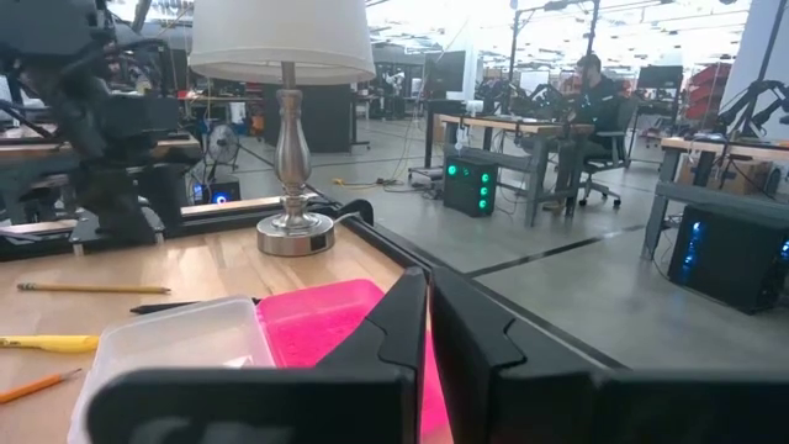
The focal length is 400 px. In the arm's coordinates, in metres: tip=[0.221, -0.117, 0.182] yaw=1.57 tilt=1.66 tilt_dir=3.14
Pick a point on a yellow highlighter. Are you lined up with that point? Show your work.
Yellow highlighter: at (62, 344)
Spot straight below the gripper: below the picture
Error right in the picture ~ -0.328 m
Error up in the picture ~ 0.237 m
Picture right, in the arm's axes = (cos(yaw), sin(yaw)) = (cos(1.57), sin(1.57)) = (0.001, 1.000)
Picture up, in the arm's axes = (-sin(yaw), cos(yaw)) = (-1.000, 0.001)
Move = error right * picture right + error up * picture up = -0.328 * (0.001, 1.000) + 0.237 * (-1.000, 0.001) = (-0.237, -0.328) m
New position = tip + move = (0.221, -0.117) + (-0.237, -0.328) = (-0.016, -0.445) m
Length of the move = sqrt((-0.237)**2 + (-0.328)**2) = 0.405 m
Lined up (within 0.02 m)? 0.405 >= 0.02, so no
